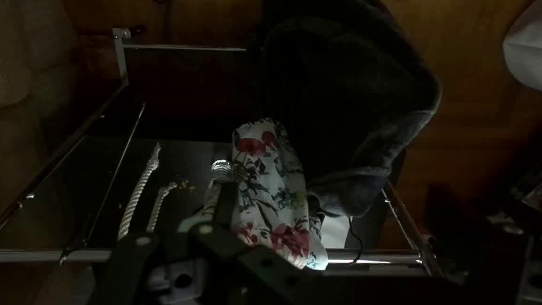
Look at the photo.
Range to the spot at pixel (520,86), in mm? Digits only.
1347

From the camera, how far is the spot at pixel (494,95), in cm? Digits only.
136.3

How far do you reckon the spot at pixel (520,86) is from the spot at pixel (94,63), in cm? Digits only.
157.7

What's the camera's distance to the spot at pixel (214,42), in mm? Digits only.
1221

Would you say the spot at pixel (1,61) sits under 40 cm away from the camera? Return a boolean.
false

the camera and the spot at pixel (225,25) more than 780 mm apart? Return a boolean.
true

